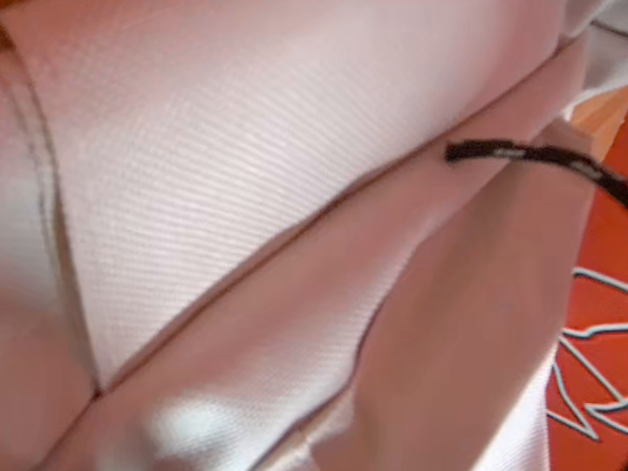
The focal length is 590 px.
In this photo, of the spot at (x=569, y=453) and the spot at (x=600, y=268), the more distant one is the spot at (x=569, y=453).
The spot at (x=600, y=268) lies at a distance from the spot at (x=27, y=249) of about 0.646 meters.
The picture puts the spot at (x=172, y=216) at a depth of 0.087 meters.
